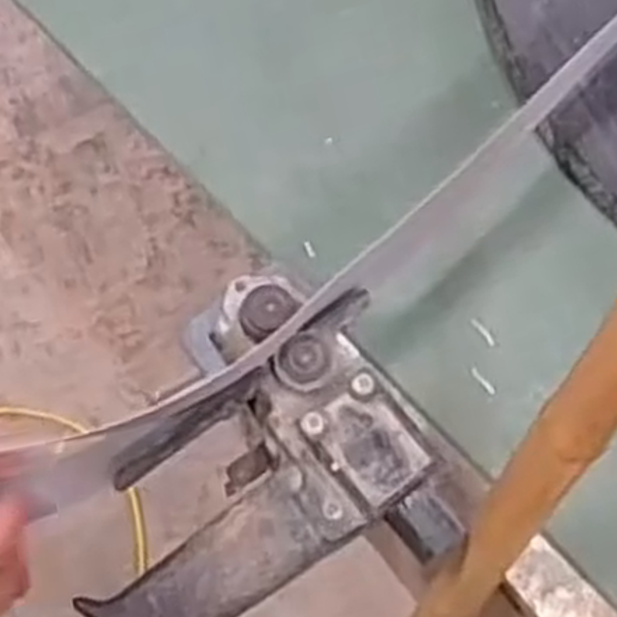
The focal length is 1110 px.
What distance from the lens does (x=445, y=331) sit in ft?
1.73

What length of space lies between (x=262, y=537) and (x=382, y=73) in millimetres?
257

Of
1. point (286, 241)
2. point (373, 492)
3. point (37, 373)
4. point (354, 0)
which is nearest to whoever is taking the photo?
point (373, 492)

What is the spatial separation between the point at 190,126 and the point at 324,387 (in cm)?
16.9

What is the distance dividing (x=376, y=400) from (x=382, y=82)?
0.637ft

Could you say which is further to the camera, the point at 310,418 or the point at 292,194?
the point at 292,194

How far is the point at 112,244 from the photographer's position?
1.35 m

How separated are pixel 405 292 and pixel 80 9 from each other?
9.07 inches

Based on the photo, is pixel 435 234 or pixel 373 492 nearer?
pixel 373 492

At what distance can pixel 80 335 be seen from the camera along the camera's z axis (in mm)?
1309

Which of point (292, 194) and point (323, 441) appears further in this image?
point (292, 194)

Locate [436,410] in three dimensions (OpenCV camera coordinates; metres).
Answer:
(0.058, 0.046, 0.509)

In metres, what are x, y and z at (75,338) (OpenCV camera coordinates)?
(-0.277, 0.036, 1.308)

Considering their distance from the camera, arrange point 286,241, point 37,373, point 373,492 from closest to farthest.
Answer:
point 373,492 → point 286,241 → point 37,373

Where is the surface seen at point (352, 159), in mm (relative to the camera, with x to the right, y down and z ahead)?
(23, -76, 562)

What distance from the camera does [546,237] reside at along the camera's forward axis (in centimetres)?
53.9

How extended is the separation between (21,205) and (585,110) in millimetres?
961

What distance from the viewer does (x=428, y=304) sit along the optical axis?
1.748ft

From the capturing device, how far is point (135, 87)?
0.56m

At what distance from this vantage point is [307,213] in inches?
21.52

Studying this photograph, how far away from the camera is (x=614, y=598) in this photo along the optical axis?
49.4cm

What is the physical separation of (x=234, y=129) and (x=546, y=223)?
0.16m

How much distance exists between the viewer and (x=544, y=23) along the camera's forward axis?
0.56 metres
